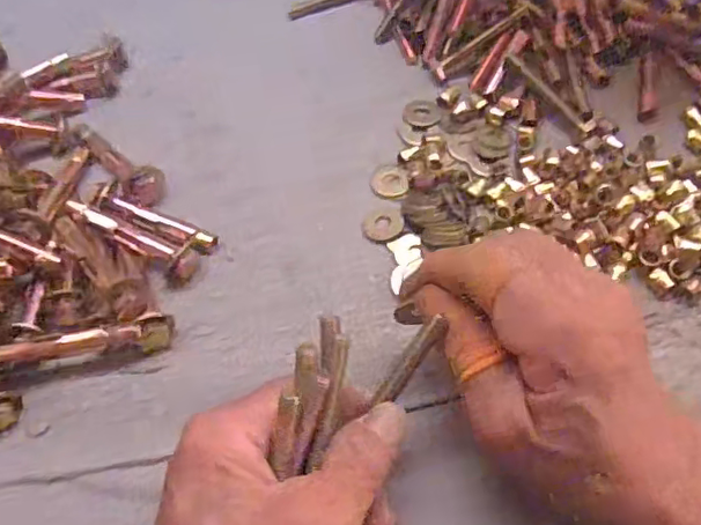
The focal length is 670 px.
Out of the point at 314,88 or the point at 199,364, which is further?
the point at 314,88

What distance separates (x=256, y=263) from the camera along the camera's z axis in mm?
322

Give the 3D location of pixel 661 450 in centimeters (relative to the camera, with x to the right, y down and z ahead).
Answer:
(10.3, 6.2, 22.1)

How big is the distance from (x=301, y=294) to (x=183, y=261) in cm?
5.5

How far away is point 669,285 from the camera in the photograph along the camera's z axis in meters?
0.295

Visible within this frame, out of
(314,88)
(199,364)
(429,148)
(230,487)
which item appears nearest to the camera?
(230,487)

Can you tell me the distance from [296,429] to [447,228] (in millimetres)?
138

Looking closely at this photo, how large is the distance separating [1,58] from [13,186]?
0.115 m

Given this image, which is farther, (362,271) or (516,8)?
(516,8)

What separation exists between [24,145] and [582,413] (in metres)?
0.292

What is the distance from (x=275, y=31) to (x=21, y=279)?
0.208m

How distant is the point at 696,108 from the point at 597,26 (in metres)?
0.075

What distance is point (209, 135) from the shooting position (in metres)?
0.365

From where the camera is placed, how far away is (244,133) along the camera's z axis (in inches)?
14.45

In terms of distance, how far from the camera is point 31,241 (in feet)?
0.991

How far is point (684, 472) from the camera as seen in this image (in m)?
0.223

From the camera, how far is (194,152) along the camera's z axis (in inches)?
14.09

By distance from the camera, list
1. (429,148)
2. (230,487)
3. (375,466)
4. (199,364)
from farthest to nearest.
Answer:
(429,148) > (199,364) > (375,466) > (230,487)

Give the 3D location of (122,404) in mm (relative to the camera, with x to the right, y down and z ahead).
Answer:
(-93, 57, 281)

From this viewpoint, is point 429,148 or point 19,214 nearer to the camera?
point 19,214

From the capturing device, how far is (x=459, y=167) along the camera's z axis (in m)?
0.338

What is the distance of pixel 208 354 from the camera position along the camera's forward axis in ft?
0.962

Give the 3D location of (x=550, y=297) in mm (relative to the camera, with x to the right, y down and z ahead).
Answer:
(64, 11, 213)
